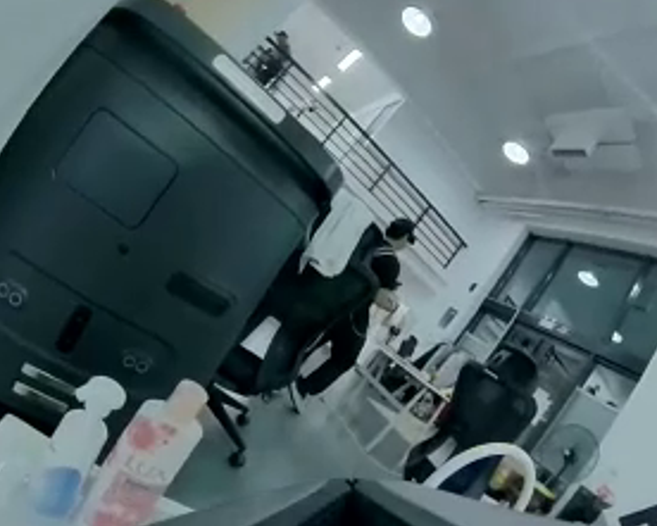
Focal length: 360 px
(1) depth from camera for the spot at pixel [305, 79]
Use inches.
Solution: 214.8in or so.
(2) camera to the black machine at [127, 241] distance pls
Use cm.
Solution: Depth: 51.7cm.
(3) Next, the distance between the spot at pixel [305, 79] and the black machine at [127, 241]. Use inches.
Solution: It comes to 224.9in.
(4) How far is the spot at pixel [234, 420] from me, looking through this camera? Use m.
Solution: Approximately 1.698m.
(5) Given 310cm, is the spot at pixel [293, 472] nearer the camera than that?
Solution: yes
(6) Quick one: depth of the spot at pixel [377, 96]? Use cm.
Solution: It's roughly 601.9cm from the lens.
